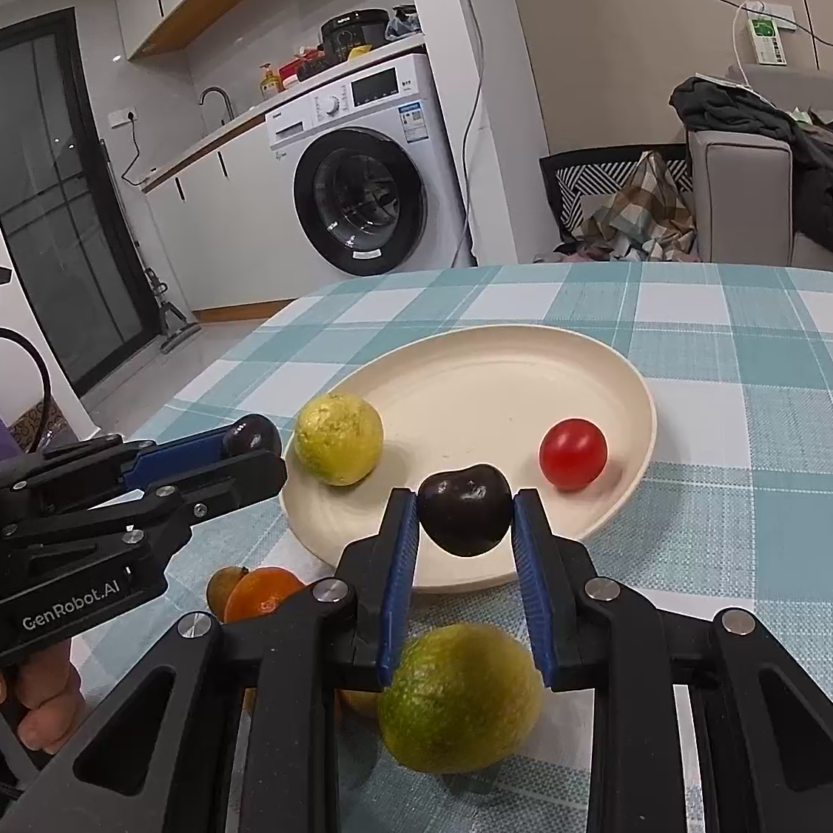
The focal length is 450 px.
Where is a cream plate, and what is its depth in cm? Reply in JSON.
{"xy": [501, 371], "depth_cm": 29.5}
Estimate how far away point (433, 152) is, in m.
1.09
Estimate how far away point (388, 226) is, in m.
1.37
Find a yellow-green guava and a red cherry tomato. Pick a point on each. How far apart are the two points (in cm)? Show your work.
Yellow-green guava: at (340, 439), depth ≈ 21.6 cm
Red cherry tomato: at (573, 454), depth ≈ 19.0 cm
Difference in the image plane ≈ 10.8 cm
Depth difference = 21.6 - 19.0 = 2.6 cm
Straight-line distance = sqrt(difference in the image plane^2 + depth difference^2) = sqrt(10.8^2 + 2.6^2) = 11.1 cm
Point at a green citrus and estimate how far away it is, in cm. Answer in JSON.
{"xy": [461, 697], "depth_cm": 10.0}
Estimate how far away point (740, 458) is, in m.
0.20
